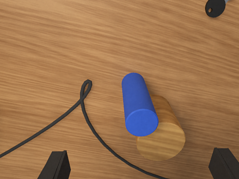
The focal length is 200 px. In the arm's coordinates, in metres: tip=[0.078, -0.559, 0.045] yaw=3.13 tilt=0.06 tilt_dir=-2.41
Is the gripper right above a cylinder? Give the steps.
Cylinder: at (138, 106)
Going straight down, the gripper lands at: (134, 123)
Gap right in the picture ~ 0.004 m
Gap up in the picture ~ 0.012 m
Picture right, in the arm's axes = (cos(yaw), sin(yaw)) = (cos(3.13), sin(3.13)) = (-1.000, 0.012)
Picture up, in the arm's axes = (-sin(yaw), cos(yaw)) = (-0.012, -1.000)
Move = gap right * picture right + gap up * picture up = 0.004 * (-1.000, 0.012) + 0.012 * (-0.012, -1.000) = (-0.004, -0.012) m
Target = tip + move = (0.078, -0.559) + (-0.004, -0.012) = (0.074, -0.571) m
Distance to move = sqrt((-0.004)**2 + (-0.012)**2) = 0.013 m
Lined up (within 0.02 m)? 0.013 < 0.02, so yes
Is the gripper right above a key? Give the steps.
Key: at (221, 1)
Going straight down, the gripper lands at: (134, 123)
Gap right in the picture ~ 0.088 m
Gap up in the picture ~ 0.080 m
Picture right, in the arm's axes = (cos(yaw), sin(yaw)) = (cos(3.13), sin(3.13)) = (-1.000, 0.012)
Picture up, in the arm's axes = (-sin(yaw), cos(yaw)) = (-0.012, -1.000)
Move = gap right * picture right + gap up * picture up = 0.088 * (-1.000, 0.012) + 0.080 * (-0.012, -1.000) = (-0.089, -0.079) m
Target = tip + move = (0.078, -0.559) + (-0.089, -0.079) = (-0.011, -0.638) m
Distance to move = sqrt((-0.089)**2 + (-0.079)**2) = 0.119 m
Lined up (within 0.02 m)? 0.119 >= 0.02, so no
